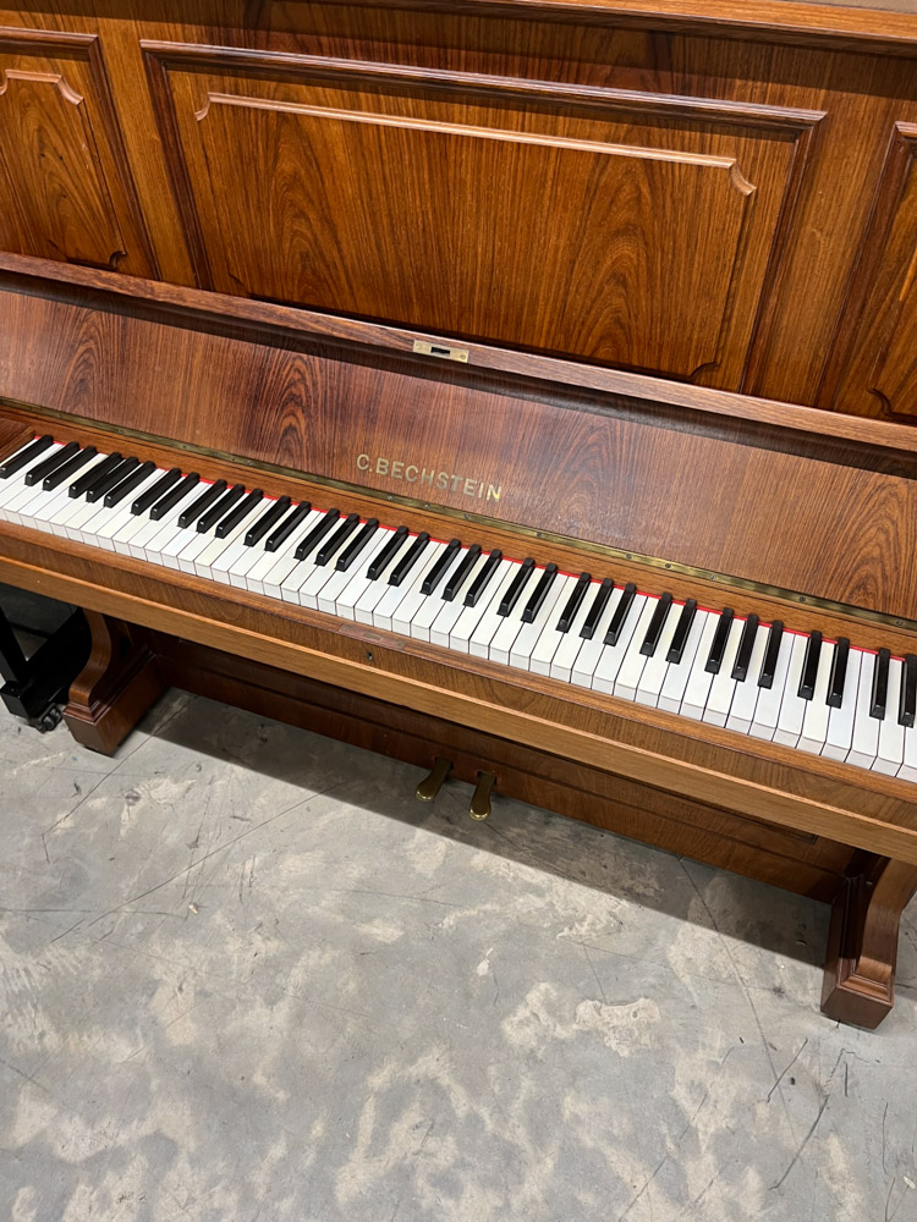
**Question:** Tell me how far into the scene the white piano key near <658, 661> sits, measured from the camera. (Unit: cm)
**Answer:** About 101.2 centimetres from the camera.

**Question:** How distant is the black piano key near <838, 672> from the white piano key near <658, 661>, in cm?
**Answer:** The distance is about 16.6 centimetres.

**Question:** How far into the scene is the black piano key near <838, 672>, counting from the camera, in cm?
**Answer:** Approximately 98.1 centimetres.

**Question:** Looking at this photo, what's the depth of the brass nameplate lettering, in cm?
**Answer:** Estimated at 113.4 centimetres.

